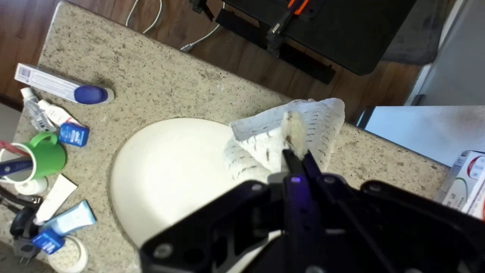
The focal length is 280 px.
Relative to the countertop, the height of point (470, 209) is 88 mm.
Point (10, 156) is 82 mm above the countertop.
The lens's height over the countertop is 550 mm.
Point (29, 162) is 80 mm above the countertop.
